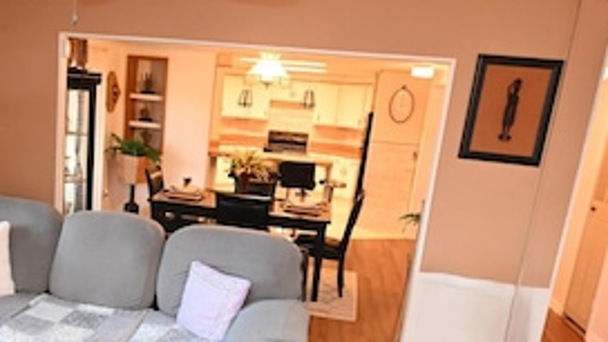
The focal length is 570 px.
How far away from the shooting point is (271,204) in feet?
15.7

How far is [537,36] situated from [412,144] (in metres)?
4.74

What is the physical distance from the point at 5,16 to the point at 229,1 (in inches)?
63.0

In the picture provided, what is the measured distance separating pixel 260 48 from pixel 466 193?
158 centimetres

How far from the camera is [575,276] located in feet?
18.5

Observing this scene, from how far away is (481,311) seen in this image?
150 inches

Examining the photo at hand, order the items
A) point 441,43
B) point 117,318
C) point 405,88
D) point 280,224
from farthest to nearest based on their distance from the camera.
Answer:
1. point 405,88
2. point 280,224
3. point 441,43
4. point 117,318

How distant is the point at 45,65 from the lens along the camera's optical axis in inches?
151

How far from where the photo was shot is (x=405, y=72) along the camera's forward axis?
819cm

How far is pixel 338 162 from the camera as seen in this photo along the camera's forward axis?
8783 mm

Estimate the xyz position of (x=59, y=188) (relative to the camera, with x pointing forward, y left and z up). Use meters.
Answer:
(3.97, 1.84, -0.13)

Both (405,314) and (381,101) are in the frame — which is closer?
(405,314)

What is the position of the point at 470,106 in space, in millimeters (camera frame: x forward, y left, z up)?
(3744, -943, 364)

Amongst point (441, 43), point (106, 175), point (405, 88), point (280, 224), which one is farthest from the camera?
point (405, 88)

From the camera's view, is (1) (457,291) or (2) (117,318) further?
(1) (457,291)

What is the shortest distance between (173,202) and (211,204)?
0.34m

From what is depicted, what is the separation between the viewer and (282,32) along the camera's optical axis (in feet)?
12.3

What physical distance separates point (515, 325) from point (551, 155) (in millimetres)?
1060

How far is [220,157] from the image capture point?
8098mm

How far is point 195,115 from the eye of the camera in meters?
7.02

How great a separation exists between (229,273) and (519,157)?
1.92 m

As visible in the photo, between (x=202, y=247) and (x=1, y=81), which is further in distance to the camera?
(x=1, y=81)

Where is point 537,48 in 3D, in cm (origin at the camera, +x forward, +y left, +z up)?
(372, -128, 68)
